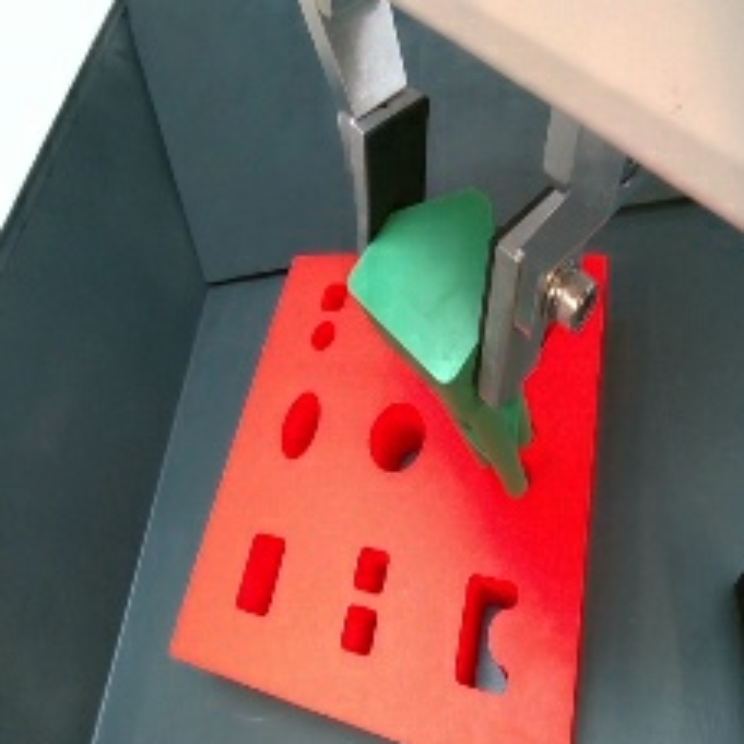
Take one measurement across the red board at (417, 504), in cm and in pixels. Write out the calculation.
Actual span ≈ 22.7 cm
Edges: (234, 448), (585, 556)
Span in the image = sqrt((585 - 234)^2 + (556 - 448)^2) = 367 px
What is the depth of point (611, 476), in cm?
31.7
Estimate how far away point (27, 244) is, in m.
0.362
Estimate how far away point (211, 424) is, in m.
0.430
